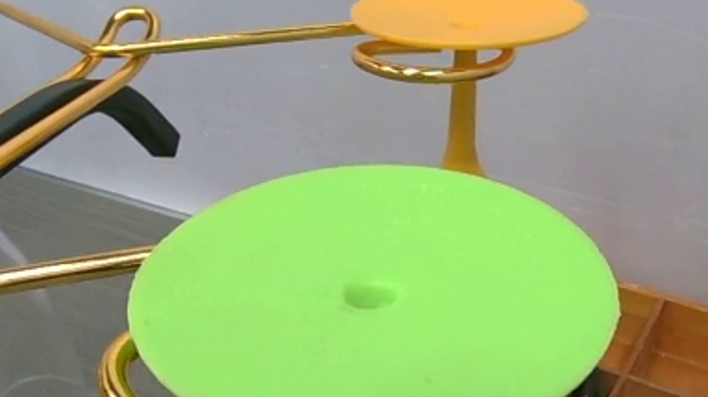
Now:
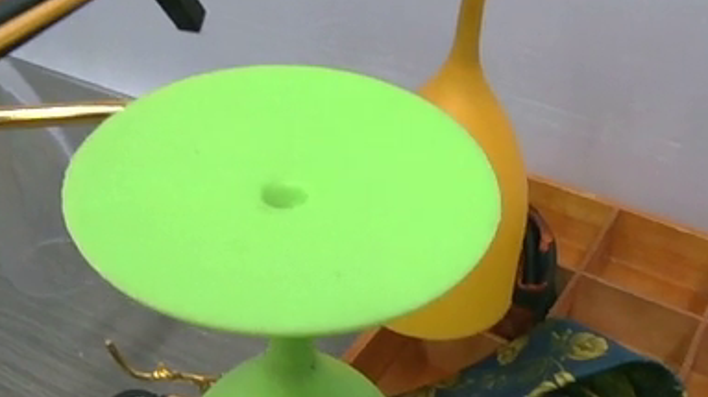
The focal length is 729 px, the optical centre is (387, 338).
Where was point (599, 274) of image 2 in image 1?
[647, 374]
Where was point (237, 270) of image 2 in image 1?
moved
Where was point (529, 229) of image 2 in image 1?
hidden
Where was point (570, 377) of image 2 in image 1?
out of view
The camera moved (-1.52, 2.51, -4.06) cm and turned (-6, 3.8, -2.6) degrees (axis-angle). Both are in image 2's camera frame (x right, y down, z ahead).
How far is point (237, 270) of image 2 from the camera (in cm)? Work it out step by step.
Same point in image 1: it moved, so can't triangulate
Depth ≈ 11.6 cm
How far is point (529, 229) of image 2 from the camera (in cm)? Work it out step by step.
Same point in image 1: hidden, so can't triangulate
Depth ≈ 43.7 cm
